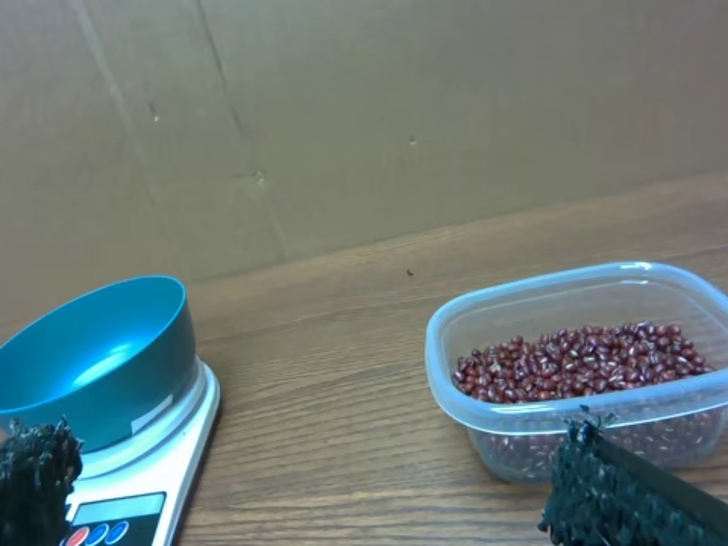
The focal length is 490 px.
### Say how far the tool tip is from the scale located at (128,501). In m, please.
About 0.29 metres.

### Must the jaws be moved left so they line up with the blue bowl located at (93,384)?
yes

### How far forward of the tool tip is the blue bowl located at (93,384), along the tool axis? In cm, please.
About 18 centimetres along the axis.

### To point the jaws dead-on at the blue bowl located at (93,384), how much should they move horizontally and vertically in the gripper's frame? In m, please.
Move the gripper 0.15 metres to the left and 0.12 metres down.

